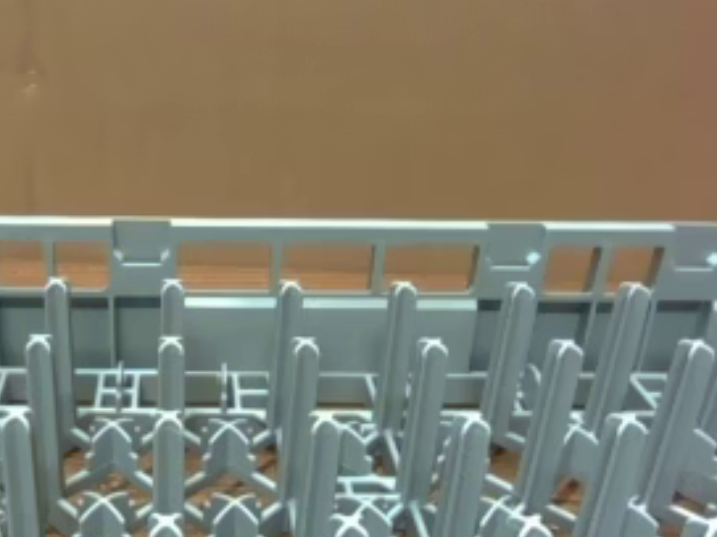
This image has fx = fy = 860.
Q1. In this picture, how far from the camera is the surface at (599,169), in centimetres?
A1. 64.8 centimetres or so.

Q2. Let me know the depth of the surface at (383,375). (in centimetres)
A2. I'd estimate 44.2 centimetres.

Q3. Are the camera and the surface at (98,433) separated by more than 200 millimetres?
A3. Yes.

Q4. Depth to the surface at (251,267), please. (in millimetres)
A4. The depth is 626 millimetres.

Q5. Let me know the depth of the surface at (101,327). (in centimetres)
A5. Around 43.1 centimetres.

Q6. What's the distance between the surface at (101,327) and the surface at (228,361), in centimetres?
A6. Approximately 6.9 centimetres.

